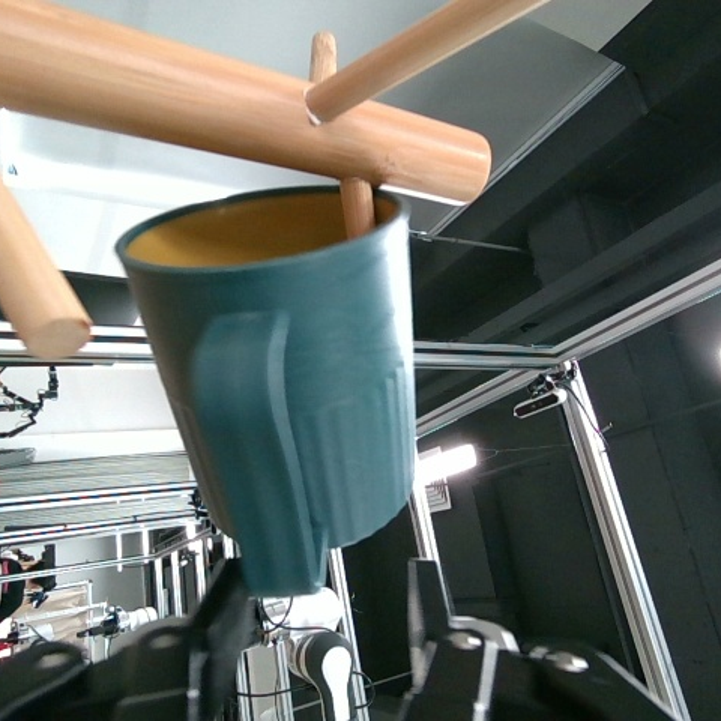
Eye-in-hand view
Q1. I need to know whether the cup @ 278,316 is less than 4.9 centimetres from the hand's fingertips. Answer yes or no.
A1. No

